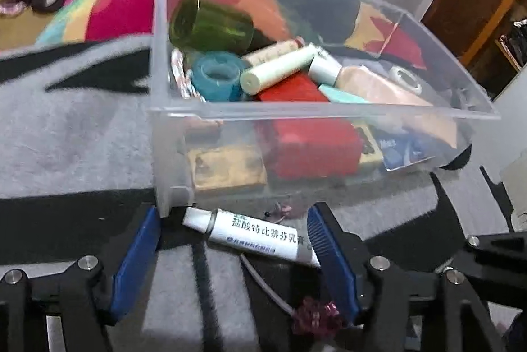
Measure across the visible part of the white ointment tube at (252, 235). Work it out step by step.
True size ≈ 1.7 cm
Edges: (249, 252), (257, 218)
Apparent size = √((257 - 249)² + (252 - 218)²) = 35 px
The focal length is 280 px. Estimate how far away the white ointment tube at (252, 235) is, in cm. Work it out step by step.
Depth = focal length · true size / apparent size = 280 · 1.7 / 35 = 13.6 cm
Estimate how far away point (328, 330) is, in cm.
10.1
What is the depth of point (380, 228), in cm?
15.0
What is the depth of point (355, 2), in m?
0.224
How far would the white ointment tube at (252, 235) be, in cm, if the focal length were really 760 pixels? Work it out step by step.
Depth = focal length · true size / apparent size = 760 · 1.7 / 35 = 36.9 cm
